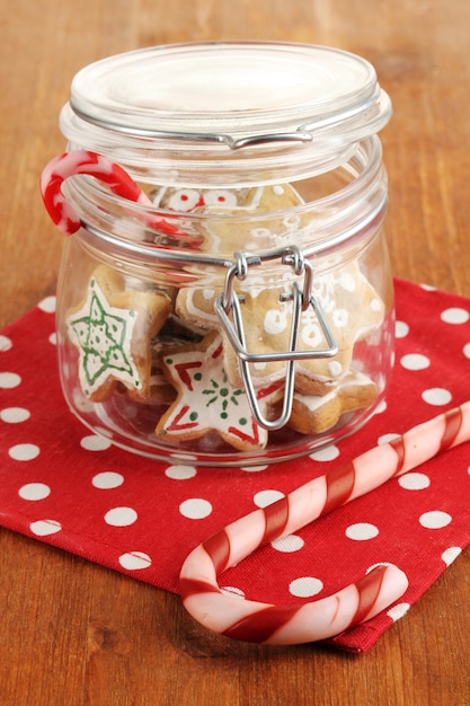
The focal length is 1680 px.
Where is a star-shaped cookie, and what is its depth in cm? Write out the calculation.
Pixel: (115, 335)
Edges: (106, 398), (120, 274)
Apparent size = sqrt((120 - 106)^2 + (398 - 274)^2) = 125 px
Physical size ≈ 3.9 cm
Distance = focal length * physical size / apparent size = 1680 * 3.9 / 125 = 52.4 cm
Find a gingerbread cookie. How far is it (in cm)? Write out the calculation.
Pixel: (275, 324)
Edges: (185, 319), (381, 321)
Apparent size = sqrt((381 - 185)^2 + (321 - 319)^2) = 196 px
Physical size ≈ 6.1 cm
Distance = focal length * physical size / apparent size = 1680 * 6.1 / 196 = 52.3 cm
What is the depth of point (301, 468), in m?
0.54
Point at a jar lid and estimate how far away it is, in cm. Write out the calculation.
Pixel: (228, 105)
Edges: (65, 107), (388, 103)
Apparent size = sqrt((388 - 65)^2 + (107 - 103)^2) = 323 px
Physical size ≈ 10.0 cm
Distance = focal length * physical size / apparent size = 1680 * 10.0 / 323 = 52.0 cm
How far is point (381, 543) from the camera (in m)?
0.50
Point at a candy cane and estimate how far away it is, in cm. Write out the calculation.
Pixel: (97, 171)
Edges: (41, 176), (182, 234)
Apparent size = sqrt((182 - 41)^2 + (234 - 176)^2) = 152 px
Physical size ≈ 4.7 cm
Distance = focal length * physical size / apparent size = 1680 * 4.7 / 152 = 51.9 cm
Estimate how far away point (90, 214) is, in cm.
53.0
